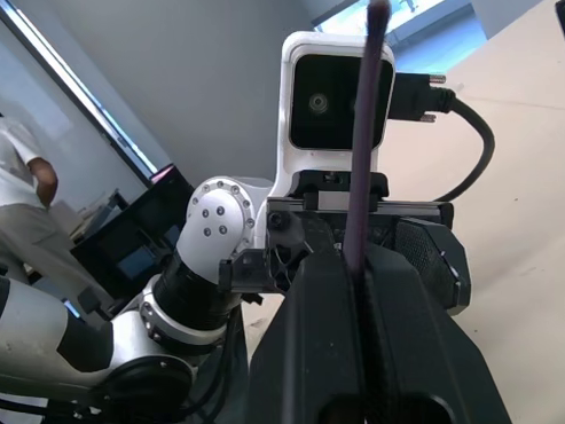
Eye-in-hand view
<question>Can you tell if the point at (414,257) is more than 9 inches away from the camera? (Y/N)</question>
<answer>N</answer>
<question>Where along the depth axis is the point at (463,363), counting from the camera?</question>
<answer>2.5 inches</answer>
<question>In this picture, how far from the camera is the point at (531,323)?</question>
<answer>10.2 inches</answer>
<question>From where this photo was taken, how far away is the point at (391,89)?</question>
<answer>7.2 inches</answer>
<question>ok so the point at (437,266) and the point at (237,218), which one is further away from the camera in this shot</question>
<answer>The point at (237,218)</answer>
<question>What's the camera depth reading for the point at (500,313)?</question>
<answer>11.0 inches</answer>
